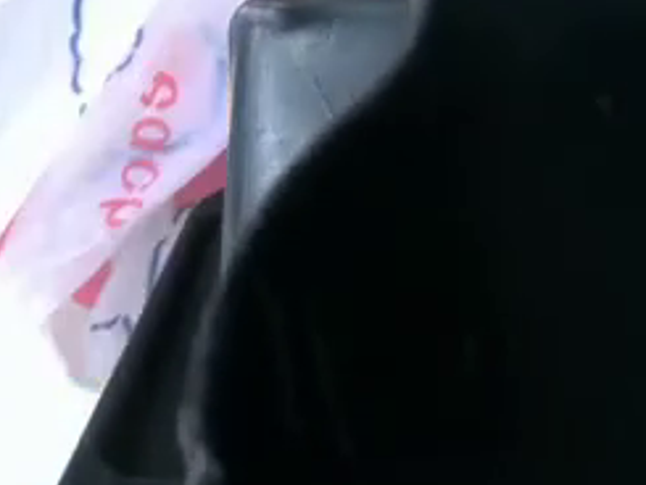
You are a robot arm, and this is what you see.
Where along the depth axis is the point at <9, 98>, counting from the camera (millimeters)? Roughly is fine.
205 mm
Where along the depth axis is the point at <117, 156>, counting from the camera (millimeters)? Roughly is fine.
240 mm
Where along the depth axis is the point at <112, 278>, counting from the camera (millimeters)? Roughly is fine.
257 mm
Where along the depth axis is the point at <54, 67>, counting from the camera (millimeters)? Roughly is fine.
211 mm
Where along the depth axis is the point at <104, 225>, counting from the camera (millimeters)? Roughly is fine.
251 mm
